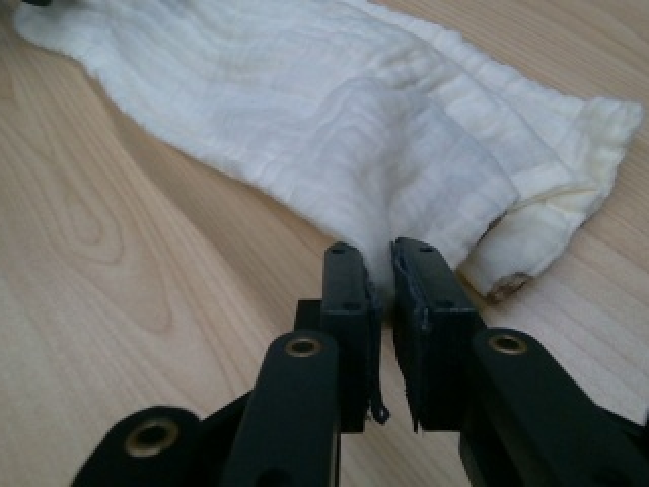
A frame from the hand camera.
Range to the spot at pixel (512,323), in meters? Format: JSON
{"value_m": 0.138}

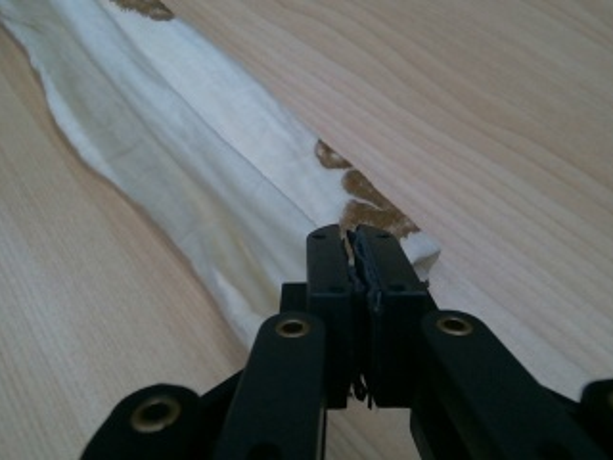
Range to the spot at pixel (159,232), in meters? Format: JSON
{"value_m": 0.164}

